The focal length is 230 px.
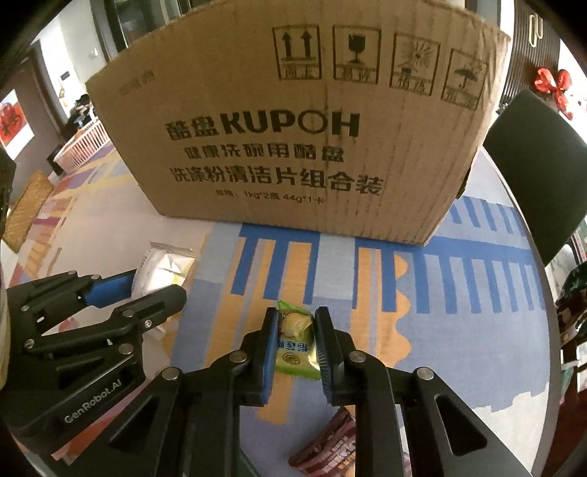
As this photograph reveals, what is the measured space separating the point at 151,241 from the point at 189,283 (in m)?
0.064

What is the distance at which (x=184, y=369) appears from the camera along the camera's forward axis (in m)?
0.110

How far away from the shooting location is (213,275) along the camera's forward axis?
14.2 centimetres

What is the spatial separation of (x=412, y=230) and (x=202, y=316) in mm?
140

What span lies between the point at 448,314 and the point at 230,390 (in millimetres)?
125

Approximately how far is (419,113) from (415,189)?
4.2 centimetres

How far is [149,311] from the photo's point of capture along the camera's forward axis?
0.338ft

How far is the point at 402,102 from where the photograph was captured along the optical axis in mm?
63

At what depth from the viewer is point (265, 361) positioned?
0.241 ft

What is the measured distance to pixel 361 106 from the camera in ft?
0.228

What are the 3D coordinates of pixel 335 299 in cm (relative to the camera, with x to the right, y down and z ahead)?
(2.2, 2.7, 12.6)

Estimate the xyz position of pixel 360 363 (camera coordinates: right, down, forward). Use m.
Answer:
(0.022, 0.038, 0.070)

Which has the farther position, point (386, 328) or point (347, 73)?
point (386, 328)

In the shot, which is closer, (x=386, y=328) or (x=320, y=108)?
(x=320, y=108)

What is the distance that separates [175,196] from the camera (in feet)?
0.472

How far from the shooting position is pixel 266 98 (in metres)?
0.074

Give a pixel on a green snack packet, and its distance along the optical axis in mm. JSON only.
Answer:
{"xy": [296, 341], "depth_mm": 97}

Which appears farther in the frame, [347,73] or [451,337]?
[451,337]

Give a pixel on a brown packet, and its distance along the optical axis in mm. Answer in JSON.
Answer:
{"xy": [327, 440], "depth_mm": 83}
